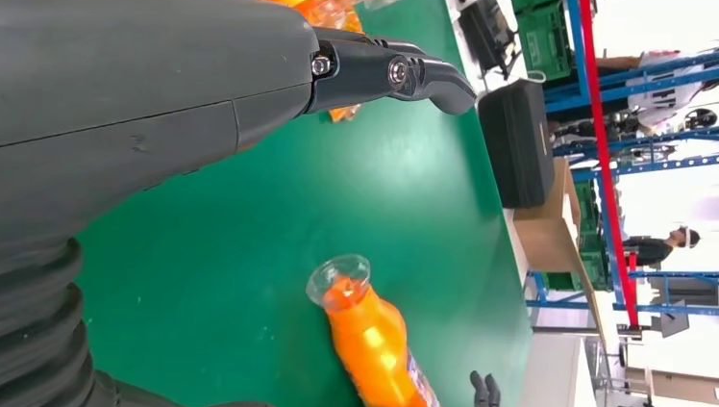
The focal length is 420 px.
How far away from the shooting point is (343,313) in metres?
0.373

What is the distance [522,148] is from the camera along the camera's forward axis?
764mm

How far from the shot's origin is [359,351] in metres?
0.378

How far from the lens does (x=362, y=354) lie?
37.8 cm

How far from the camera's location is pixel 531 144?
761 mm

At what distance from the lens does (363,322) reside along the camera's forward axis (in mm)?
375
